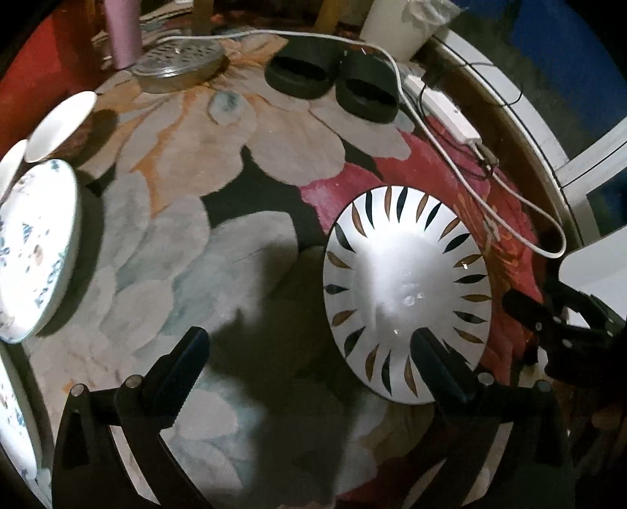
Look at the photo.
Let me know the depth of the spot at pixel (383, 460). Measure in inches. Looks like 6.0 in.
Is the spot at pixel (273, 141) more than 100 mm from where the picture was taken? yes
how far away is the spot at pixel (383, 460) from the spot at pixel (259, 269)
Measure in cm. About 20.3 cm, straight-line.
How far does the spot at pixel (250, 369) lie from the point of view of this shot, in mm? Looks like 162 mm.
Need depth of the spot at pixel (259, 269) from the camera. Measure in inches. It's 7.4 in away.
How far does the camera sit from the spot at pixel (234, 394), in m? Looks like 0.152 m.
